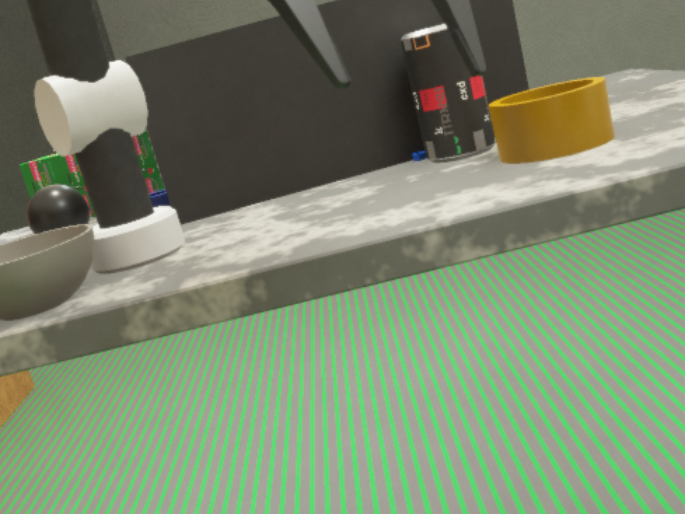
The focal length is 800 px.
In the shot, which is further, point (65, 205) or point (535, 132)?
point (65, 205)

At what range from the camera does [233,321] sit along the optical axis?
2.734 m

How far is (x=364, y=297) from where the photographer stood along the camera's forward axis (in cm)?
263.1

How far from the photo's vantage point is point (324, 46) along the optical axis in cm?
35.0

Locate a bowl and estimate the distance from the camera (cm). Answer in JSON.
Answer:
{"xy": [21, 278], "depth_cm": 53.4}

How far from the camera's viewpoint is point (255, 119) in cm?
78.6

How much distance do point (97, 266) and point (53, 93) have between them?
0.142 metres

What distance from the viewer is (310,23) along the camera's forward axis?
352mm

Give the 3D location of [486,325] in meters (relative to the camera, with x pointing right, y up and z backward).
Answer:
(0.380, -0.182, -2.139)

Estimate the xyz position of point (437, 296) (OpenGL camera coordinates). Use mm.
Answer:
(290, -120, -2466)

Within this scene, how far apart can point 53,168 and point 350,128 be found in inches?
17.81

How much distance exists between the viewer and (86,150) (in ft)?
2.077

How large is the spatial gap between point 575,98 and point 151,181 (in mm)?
595

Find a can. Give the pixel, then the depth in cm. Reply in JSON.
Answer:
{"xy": [446, 97], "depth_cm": 73.3}

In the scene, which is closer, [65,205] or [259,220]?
[259,220]

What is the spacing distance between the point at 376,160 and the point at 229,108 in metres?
0.156

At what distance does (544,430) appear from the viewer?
5.090ft

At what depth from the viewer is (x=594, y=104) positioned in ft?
2.100
